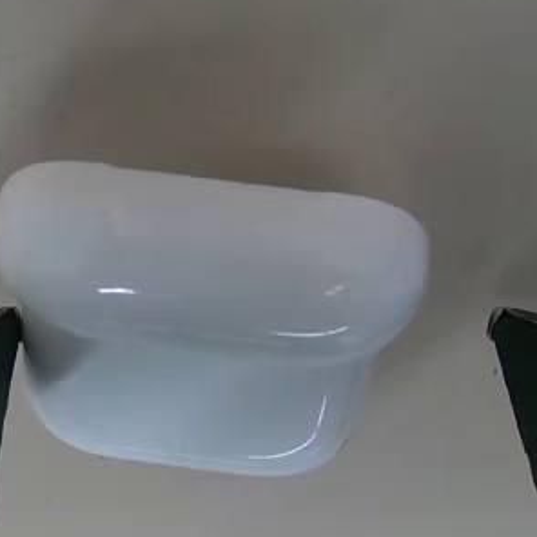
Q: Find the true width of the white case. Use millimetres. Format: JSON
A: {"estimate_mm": 46}
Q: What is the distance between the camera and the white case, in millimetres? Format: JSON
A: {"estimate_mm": 83}
